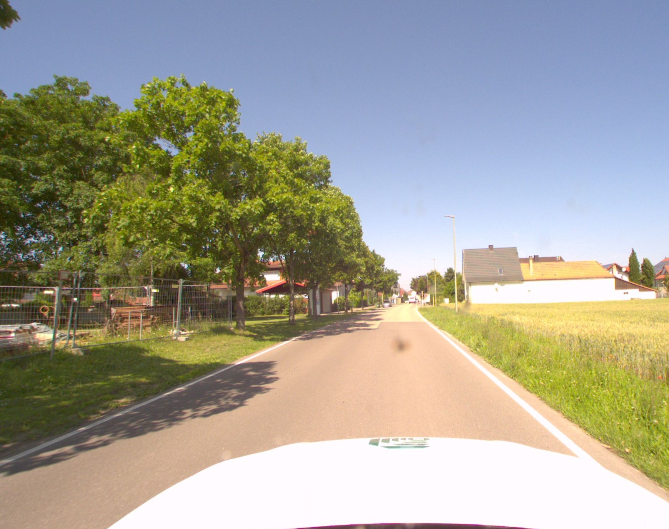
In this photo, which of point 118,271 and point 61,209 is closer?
point 118,271

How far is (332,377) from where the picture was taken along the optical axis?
286 inches

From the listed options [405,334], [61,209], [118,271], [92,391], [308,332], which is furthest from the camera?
[61,209]

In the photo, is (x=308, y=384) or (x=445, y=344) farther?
(x=445, y=344)

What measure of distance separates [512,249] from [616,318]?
5258cm

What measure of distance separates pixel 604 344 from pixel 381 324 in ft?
47.8

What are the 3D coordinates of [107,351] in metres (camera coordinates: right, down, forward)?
(-5.66, 2.23, 10.42)

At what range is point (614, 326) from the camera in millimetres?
10128

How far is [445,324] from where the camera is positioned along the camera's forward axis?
719 inches

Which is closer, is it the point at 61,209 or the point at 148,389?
the point at 148,389

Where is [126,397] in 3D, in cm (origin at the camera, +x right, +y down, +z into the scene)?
(-364, 238, 722)

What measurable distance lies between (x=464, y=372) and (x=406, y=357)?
2.12m

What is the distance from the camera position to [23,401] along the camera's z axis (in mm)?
6558

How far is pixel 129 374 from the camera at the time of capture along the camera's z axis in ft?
28.0

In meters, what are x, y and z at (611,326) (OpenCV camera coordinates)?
(8.73, 1.88, 10.41)

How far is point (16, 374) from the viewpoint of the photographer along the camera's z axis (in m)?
7.87

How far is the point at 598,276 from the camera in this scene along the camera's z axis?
54.5 m

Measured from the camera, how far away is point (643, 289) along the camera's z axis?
52.6m

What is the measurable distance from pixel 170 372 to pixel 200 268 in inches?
964

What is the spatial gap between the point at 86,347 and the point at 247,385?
5.36 meters

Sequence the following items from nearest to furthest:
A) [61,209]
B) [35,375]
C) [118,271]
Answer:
[35,375]
[118,271]
[61,209]

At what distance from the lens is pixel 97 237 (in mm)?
26315

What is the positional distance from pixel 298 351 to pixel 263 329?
30.0 feet
